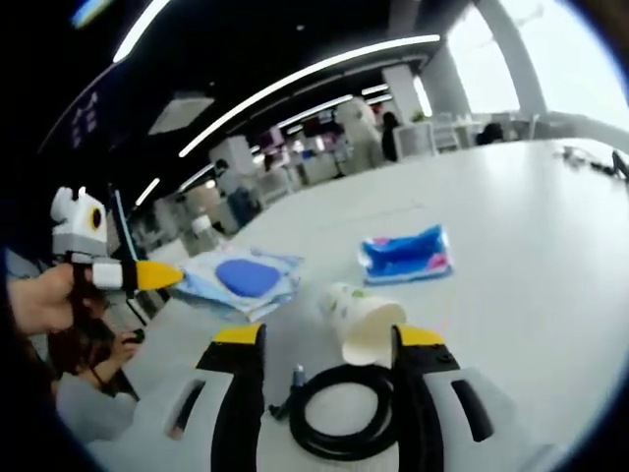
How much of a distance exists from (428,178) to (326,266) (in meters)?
0.483

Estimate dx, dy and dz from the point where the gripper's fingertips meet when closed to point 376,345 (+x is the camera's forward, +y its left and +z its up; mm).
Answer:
(50, -38, -51)

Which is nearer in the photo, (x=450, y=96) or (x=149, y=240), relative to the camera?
(x=450, y=96)

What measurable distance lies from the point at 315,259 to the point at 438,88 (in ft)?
17.459

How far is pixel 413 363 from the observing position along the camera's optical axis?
0.068 m

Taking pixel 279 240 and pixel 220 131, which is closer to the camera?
pixel 279 240

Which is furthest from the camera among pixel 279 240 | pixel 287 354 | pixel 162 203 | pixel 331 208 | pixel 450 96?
pixel 162 203

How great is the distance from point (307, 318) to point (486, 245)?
29.1 cm

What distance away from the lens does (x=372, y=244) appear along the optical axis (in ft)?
1.040

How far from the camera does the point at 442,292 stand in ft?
0.727

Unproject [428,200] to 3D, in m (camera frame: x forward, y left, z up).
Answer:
(0.471, -0.258, 0.088)

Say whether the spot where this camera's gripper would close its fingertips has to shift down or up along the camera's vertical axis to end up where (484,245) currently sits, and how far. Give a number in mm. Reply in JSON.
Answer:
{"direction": "up", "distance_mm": 40}

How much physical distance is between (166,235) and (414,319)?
5.350 metres

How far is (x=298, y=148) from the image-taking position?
3967 mm

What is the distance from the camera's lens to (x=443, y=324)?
18.2 centimetres

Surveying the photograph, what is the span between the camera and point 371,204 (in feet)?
1.922

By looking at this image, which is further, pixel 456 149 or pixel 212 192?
pixel 212 192

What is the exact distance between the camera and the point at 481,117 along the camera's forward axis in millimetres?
2432

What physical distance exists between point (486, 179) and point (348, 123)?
2.404 m

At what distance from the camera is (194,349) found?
27.2 centimetres

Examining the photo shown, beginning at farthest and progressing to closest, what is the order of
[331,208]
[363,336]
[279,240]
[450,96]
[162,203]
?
1. [162,203]
2. [450,96]
3. [331,208]
4. [279,240]
5. [363,336]

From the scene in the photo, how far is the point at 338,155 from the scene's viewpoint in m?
3.500

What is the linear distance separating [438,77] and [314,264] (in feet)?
17.254

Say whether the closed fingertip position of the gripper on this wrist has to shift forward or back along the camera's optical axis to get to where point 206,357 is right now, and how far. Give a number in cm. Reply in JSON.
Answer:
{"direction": "back", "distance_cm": 6.7}

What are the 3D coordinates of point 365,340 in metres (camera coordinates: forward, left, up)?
(0.169, -0.036, -0.095)

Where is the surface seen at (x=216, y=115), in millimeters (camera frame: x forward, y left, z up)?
(3347, 2236, 2468)

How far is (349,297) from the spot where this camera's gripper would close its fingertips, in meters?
0.071
